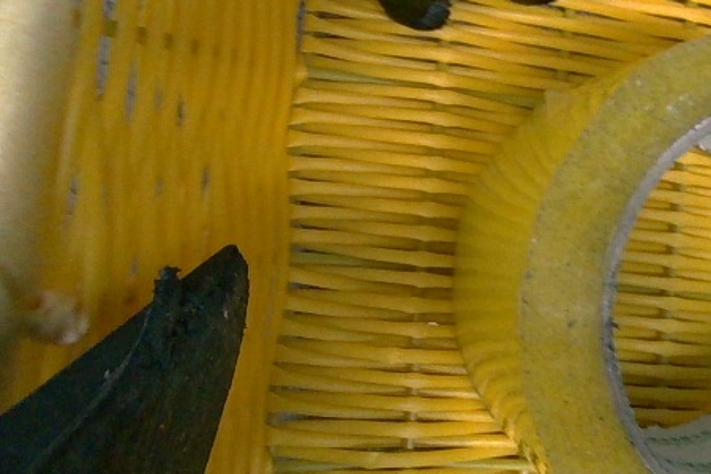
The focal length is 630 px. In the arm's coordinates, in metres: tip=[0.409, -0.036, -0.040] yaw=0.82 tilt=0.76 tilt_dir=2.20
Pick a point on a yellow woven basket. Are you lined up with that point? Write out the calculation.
Yellow woven basket: at (190, 82)
Going straight down, the gripper lands at: (479, 272)
Gap right in the picture ≈ -0.054 m
Gap up in the picture ≈ 0.032 m
Picture right, in the arm's axes = (cos(yaw), sin(yaw)) = (cos(0.82), sin(0.82)) = (0.682, 0.731)
Picture up, in the arm's axes = (-sin(yaw), cos(yaw)) = (-0.731, 0.682)
Move = gap right × picture right + gap up × picture up = -0.054 × (0.682, 0.731) + 0.032 × (-0.731, 0.682) = (-0.060, -0.018) m
Goal = tip + move = (0.409, -0.036) + (-0.060, -0.018) = (0.349, -0.054) m
Length of the move = √((-0.060)² + (-0.018)²) = 0.063 m
Lined up (within 0.02 m)? 0.063 ≥ 0.02, so no
